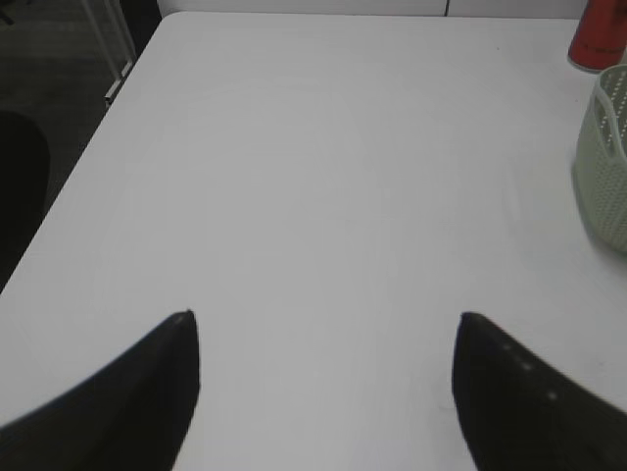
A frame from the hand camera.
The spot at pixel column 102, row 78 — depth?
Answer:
188.3 cm
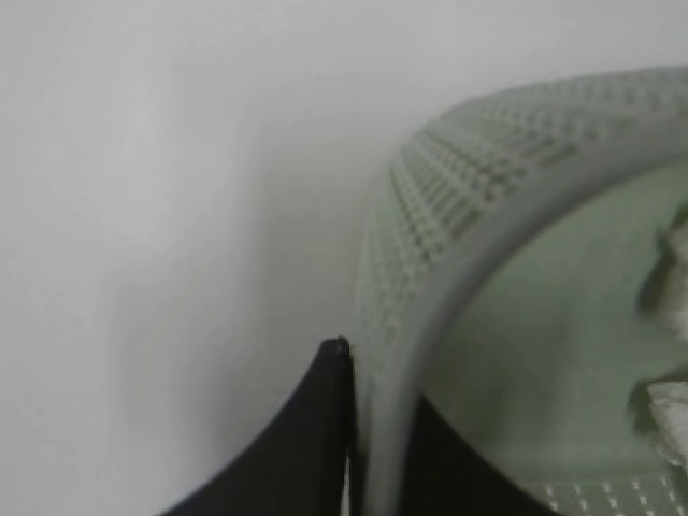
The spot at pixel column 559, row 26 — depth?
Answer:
20.7 cm
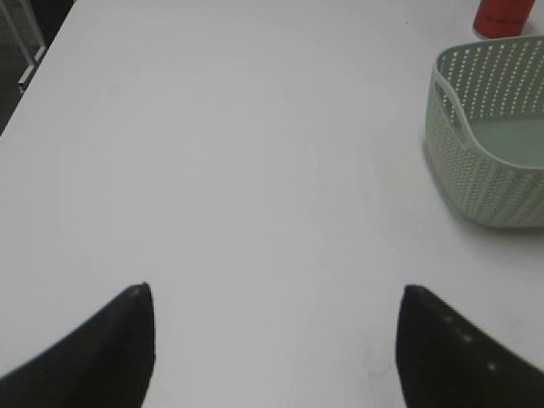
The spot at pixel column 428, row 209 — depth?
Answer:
42.4 cm
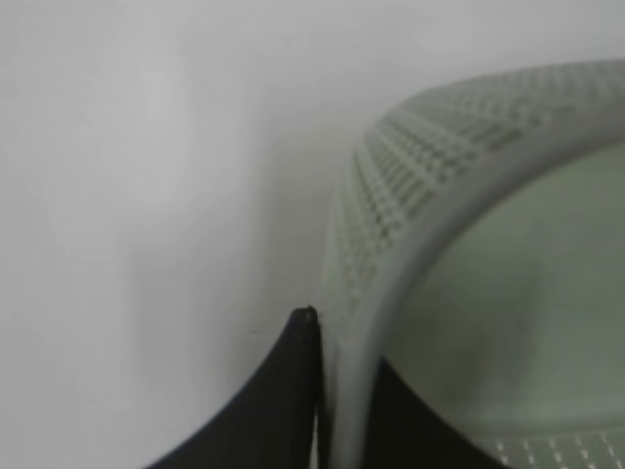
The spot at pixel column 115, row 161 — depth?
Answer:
17.9 cm
